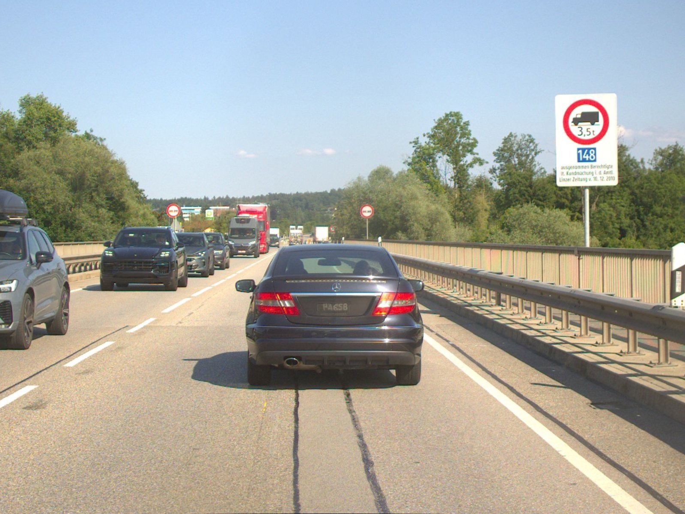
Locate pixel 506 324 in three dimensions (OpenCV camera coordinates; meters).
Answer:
(2.53, 1.04, 22.76)

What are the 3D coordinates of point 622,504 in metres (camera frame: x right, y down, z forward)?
(1.59, 1.40, 8.37)

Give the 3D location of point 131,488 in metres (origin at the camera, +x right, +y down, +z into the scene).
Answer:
(-1.27, 1.38, 8.83)

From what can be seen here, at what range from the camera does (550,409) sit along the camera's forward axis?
12.9 metres

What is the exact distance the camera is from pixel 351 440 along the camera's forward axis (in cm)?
1094

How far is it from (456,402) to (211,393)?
2.42 meters

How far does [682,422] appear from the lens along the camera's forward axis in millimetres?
11690

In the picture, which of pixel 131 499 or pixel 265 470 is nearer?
pixel 131 499

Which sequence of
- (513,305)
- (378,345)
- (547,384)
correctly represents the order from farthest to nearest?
(513,305) → (547,384) → (378,345)

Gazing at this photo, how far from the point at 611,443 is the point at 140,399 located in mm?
4743

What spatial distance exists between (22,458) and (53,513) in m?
1.99

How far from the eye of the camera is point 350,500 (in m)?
8.53

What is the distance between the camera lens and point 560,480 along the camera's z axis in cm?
924

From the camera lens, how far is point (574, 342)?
18.4 meters

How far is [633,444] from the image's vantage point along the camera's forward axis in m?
10.8

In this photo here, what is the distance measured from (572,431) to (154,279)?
2739 cm

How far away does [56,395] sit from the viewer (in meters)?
13.8

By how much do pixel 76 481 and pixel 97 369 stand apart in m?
7.56

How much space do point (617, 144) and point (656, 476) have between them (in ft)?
51.0

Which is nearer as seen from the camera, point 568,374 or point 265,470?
point 265,470

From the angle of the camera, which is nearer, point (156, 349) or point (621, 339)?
point (621, 339)

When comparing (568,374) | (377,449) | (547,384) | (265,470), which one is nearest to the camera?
(265,470)

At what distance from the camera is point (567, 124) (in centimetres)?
2407
